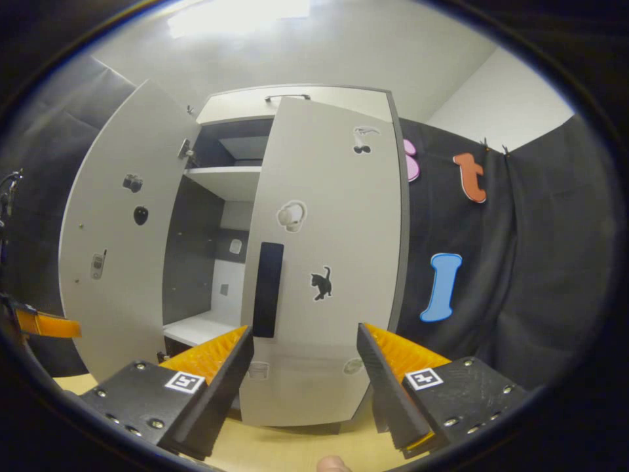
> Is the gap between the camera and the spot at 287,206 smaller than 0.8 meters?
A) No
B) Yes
B)
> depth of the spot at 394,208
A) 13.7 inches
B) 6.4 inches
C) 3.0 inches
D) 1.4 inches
A)
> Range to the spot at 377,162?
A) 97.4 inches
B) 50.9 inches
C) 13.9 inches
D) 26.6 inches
C)
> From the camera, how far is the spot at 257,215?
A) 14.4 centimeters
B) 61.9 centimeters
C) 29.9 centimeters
C)
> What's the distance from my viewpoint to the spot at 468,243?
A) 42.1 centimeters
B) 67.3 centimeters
B)
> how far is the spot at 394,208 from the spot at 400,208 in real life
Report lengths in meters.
0.014 meters.
